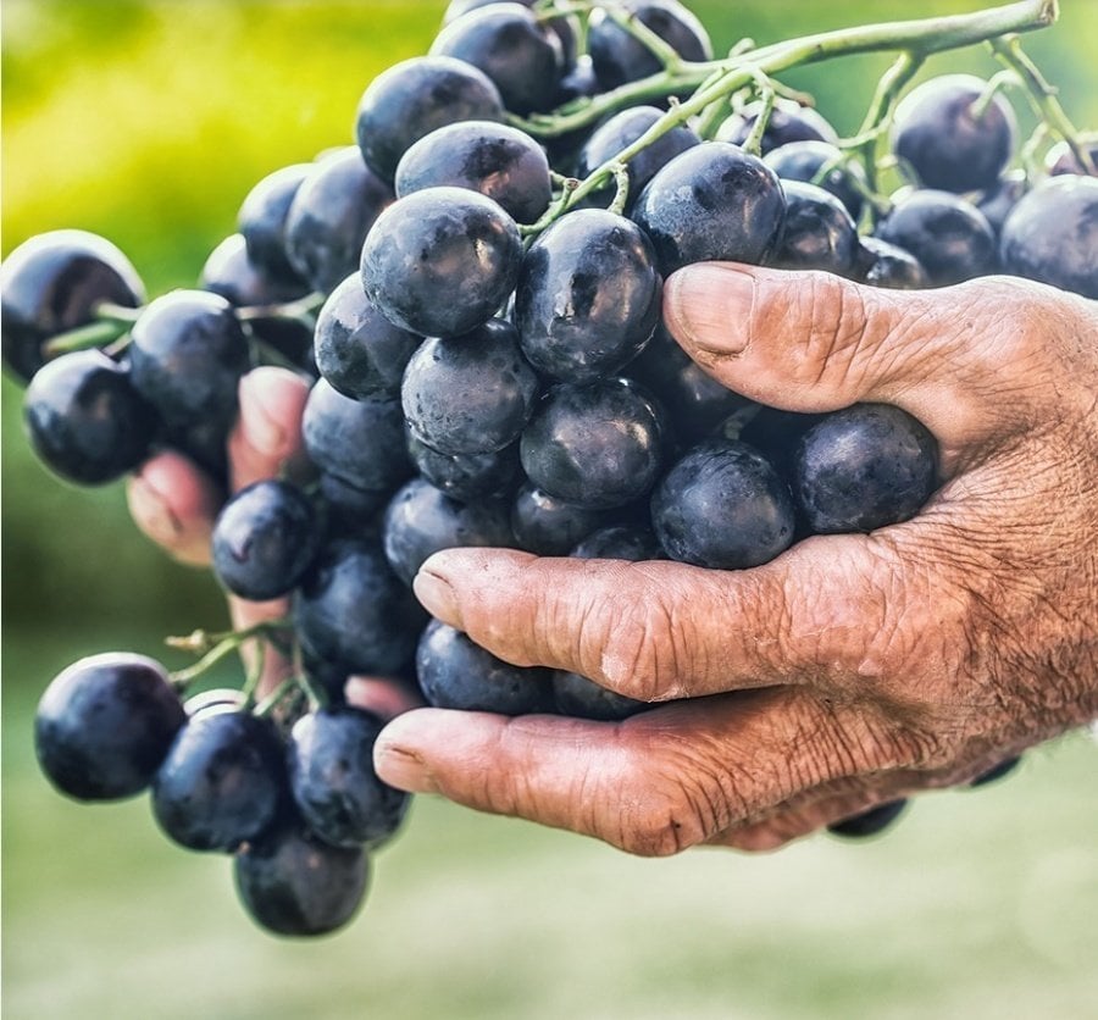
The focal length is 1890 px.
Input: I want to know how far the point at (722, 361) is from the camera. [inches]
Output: 11.5 inches
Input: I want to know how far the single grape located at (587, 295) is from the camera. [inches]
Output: 11.0 inches
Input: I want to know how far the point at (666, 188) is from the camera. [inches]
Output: 11.5 inches
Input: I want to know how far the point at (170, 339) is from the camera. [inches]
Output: 14.4 inches
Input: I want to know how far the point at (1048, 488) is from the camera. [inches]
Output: 12.2 inches
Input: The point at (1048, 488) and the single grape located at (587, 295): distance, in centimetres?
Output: 8.7 centimetres
